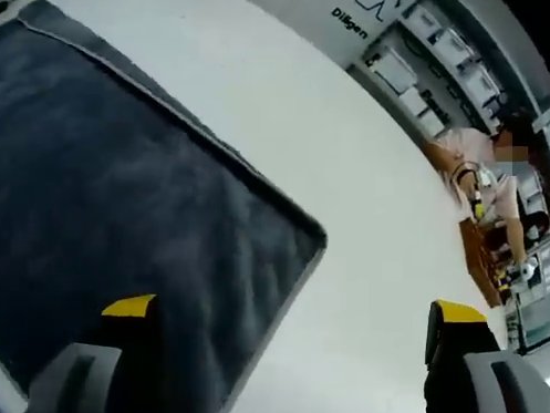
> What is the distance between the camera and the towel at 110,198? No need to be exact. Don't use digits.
Fifteen centimetres.
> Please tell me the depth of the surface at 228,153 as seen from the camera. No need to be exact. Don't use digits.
Twenty-four centimetres.
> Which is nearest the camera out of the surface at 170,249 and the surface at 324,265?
The surface at 170,249.
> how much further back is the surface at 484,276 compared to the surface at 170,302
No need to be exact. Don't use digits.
Thirty-seven centimetres.
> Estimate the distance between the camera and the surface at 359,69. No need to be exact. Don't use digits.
One hundred ninety-four centimetres.
